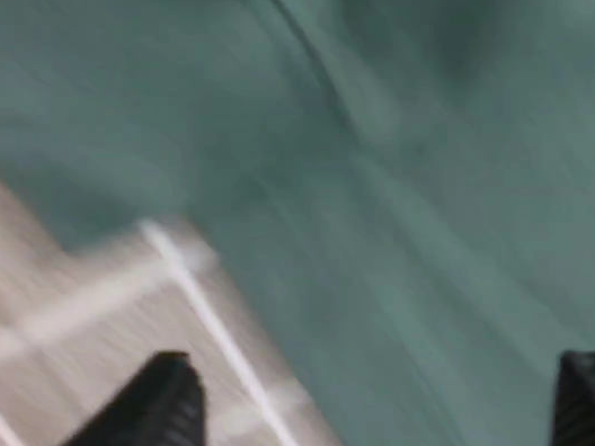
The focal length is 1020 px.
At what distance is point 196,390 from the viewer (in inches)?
4.25

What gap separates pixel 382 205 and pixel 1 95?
71 mm

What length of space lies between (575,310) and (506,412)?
0.027m

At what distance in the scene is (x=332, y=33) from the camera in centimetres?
17.6

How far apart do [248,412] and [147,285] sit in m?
0.036

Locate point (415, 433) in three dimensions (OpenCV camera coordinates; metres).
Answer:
(0.025, 0.044, 0.216)

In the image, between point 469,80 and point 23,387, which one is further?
point 23,387

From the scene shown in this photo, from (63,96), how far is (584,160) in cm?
9.6

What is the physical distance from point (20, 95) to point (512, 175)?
90 mm

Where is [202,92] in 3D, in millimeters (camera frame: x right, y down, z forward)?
(-17, -23, 180)

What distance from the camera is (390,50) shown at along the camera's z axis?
0.585 ft

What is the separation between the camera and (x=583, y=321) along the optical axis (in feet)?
0.678

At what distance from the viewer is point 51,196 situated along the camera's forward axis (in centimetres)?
18.7

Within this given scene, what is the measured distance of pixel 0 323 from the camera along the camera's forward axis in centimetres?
19.8

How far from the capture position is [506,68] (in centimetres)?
18.1

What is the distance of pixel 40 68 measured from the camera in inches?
6.93

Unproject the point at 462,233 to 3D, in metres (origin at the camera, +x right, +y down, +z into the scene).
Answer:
(0.032, 0.002, 0.196)

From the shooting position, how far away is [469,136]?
187 millimetres

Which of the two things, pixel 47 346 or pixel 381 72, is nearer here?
pixel 381 72

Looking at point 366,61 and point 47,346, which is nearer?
point 366,61

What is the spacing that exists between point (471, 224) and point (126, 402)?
107 millimetres
